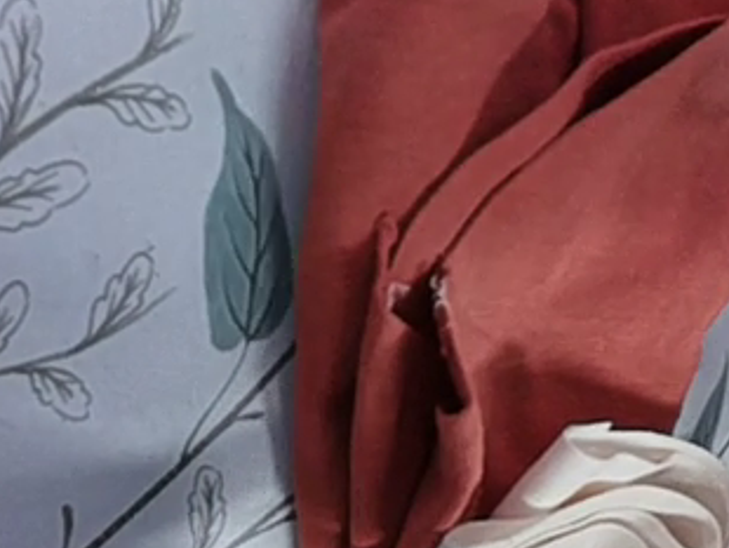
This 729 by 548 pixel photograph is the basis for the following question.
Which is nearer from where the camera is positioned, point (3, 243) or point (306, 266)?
point (3, 243)

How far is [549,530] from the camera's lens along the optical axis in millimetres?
124

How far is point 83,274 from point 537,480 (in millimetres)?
77

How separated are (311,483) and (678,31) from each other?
0.305ft

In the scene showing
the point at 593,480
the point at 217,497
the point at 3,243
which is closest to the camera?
the point at 3,243

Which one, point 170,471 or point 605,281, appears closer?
point 170,471

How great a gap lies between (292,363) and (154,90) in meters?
0.042

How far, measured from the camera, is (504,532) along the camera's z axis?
0.121 metres

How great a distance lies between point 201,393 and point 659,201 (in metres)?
0.086

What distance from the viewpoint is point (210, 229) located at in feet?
0.327

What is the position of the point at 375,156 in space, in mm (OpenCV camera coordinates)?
(1, -16, 107)

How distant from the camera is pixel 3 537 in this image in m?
0.090

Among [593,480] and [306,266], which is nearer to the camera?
[306,266]

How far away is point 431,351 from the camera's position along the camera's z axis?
0.386ft

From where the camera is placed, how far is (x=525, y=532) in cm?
12.2

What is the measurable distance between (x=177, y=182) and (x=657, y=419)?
10.6 centimetres

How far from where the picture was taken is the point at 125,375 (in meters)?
0.096

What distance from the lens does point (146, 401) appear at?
99 mm

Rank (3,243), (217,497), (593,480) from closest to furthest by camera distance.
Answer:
(3,243)
(217,497)
(593,480)

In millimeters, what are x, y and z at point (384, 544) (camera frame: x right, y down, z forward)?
(3, 42, 119)

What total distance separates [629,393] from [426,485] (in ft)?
0.160

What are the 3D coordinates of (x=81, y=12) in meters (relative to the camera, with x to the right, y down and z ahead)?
(-0.033, -0.029, 0.084)

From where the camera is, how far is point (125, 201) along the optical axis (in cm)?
9.2
